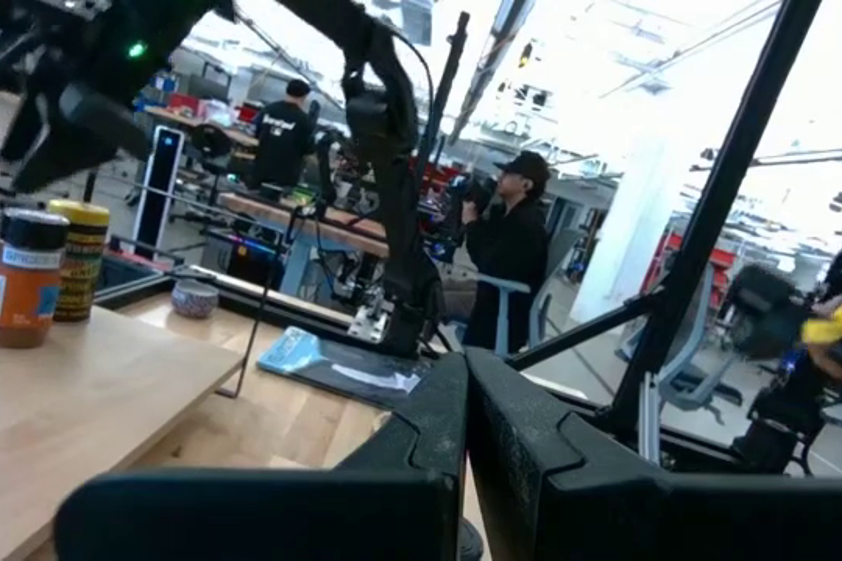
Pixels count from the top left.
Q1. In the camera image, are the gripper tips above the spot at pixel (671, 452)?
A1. yes

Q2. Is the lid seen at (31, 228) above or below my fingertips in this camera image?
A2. above

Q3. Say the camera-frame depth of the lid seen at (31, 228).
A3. 380 millimetres

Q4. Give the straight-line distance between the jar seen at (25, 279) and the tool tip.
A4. 417 millimetres

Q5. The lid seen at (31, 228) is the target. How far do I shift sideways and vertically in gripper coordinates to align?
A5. 300 millimetres to the left, 34 millimetres down

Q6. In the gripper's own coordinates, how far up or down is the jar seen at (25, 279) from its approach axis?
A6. 73 millimetres down

